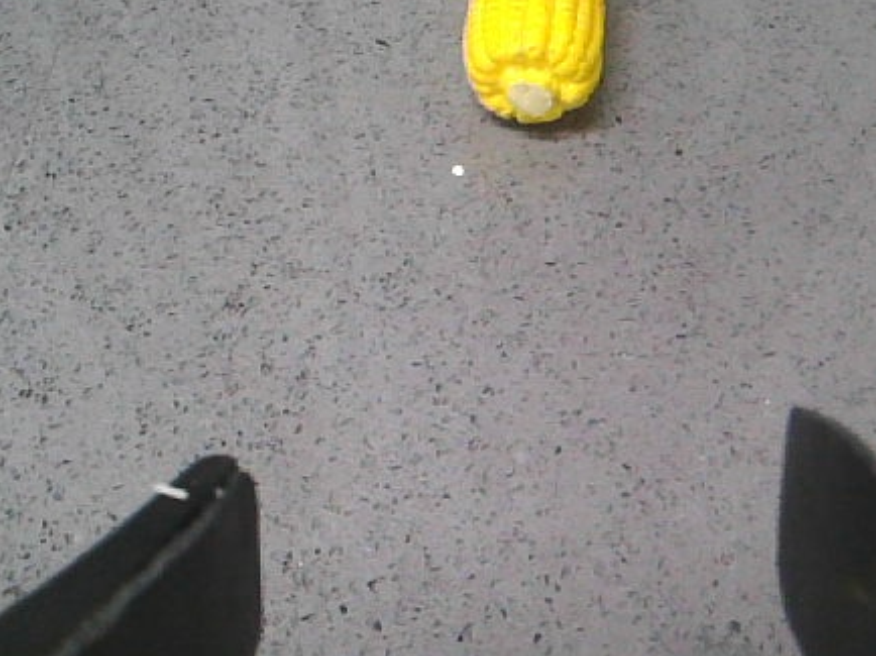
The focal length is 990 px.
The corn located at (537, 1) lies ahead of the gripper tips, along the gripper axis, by 263 millimetres.
